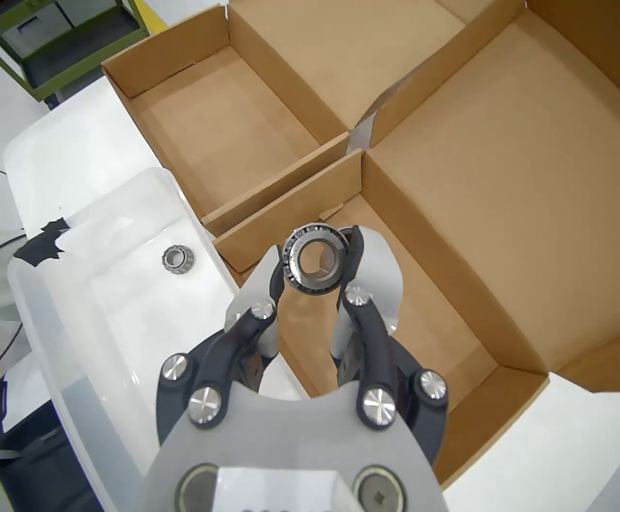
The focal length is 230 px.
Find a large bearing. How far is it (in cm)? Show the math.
Position in the image: (319, 281)
Endpoints: (307, 293), (319, 223)
Span in pixels = √((319 - 307)² + (293 - 223)²) = 71 px
Real span ≈ 4.0 cm
Distance from the camera = focal length · real span / span in pixels = 230 · 4.0 / 71 = 13.0 cm
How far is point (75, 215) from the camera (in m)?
0.228
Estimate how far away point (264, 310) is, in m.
0.087
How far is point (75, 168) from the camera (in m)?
0.352
